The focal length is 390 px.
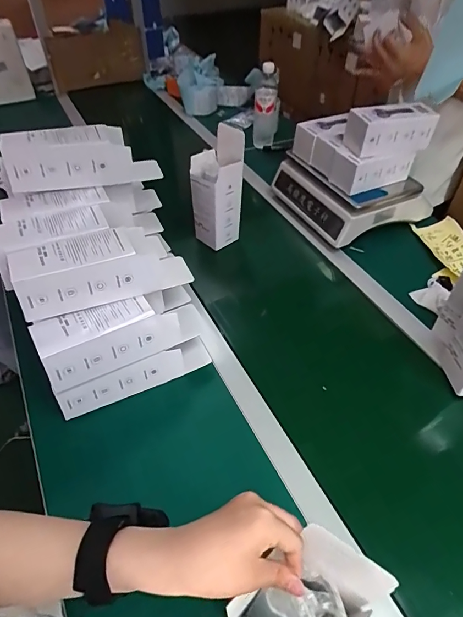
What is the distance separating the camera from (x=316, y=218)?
0.894 metres

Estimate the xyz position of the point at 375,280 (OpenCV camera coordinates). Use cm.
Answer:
(30.6, -6.0, 83.7)

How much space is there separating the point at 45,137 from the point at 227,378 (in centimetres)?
49.6

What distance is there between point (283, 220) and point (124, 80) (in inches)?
42.72

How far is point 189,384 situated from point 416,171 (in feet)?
2.440

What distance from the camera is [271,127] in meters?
1.184

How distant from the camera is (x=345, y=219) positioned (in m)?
0.841

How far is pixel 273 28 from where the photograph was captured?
1.736m

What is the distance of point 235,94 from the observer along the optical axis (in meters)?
1.344

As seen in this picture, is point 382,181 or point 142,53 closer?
point 382,181

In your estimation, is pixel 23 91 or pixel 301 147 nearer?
pixel 301 147

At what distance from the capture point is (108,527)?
0.311 m

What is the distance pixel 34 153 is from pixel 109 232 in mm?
195

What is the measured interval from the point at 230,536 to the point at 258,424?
477 mm

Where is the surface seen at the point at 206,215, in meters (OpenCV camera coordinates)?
(-0.054, -0.200, 0.854)

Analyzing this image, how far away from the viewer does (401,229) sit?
2.993 feet

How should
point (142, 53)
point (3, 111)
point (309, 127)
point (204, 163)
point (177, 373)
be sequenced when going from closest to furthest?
point (177, 373), point (204, 163), point (309, 127), point (3, 111), point (142, 53)

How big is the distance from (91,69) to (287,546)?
5.167ft

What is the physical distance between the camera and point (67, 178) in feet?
2.113

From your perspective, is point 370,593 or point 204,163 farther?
point 204,163

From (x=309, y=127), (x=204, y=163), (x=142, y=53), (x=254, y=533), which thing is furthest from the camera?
(x=142, y=53)

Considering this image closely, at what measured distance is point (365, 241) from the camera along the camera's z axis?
883 mm

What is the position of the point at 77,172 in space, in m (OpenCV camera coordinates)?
(-0.252, -0.223, 0.647)
